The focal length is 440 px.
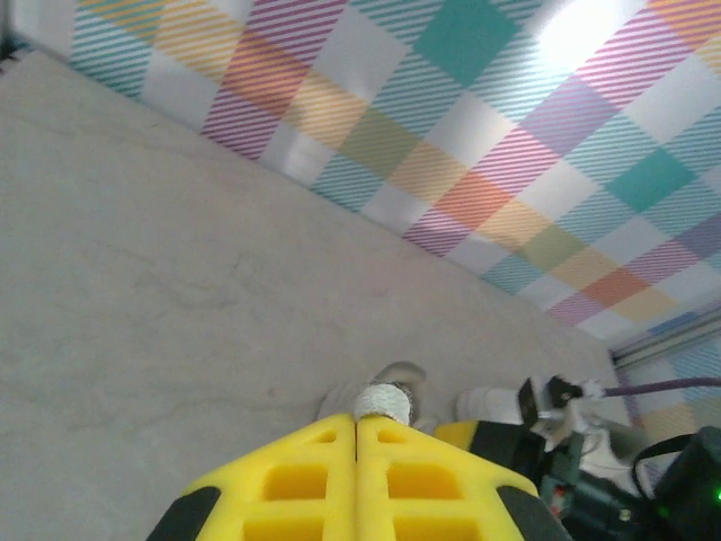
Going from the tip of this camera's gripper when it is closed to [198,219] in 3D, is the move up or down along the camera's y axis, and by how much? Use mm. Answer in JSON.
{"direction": "up", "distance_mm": 100}

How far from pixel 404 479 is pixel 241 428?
1.326ft

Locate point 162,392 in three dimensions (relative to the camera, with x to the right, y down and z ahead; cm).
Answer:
(-18.1, 11.4, 41.6)

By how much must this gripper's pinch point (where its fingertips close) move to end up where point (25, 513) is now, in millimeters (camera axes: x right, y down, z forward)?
(-243, 142, 230)

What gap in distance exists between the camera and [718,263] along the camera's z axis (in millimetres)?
738

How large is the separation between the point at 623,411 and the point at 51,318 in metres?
0.933

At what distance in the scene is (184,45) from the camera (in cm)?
53.2

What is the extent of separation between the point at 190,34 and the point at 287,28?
0.387 ft

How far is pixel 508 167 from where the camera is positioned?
62.8cm

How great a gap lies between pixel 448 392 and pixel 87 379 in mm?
440

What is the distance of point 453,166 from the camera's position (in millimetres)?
635

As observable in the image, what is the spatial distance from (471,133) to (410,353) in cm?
31.0

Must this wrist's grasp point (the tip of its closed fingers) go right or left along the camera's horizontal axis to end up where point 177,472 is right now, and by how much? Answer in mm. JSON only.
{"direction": "left", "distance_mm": 157}

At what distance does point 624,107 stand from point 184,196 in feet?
1.835

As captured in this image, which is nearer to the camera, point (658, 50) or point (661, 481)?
point (661, 481)

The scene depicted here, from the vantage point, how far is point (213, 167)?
1.957 ft

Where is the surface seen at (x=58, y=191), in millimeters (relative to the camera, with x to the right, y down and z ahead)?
(-312, -85, 461)

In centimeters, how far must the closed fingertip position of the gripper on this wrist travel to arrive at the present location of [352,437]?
1.4

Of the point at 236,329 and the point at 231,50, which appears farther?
the point at 231,50

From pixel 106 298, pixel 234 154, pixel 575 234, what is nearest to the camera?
pixel 106 298

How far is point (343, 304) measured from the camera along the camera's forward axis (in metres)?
0.596

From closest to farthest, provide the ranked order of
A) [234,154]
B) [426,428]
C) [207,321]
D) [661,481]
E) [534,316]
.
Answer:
[661,481], [207,321], [426,428], [234,154], [534,316]

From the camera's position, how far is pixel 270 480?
0.072 metres

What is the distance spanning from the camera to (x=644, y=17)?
46.9 cm

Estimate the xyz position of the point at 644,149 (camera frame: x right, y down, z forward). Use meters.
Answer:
(0.391, -0.165, 0.588)

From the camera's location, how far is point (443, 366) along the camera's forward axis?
0.638m
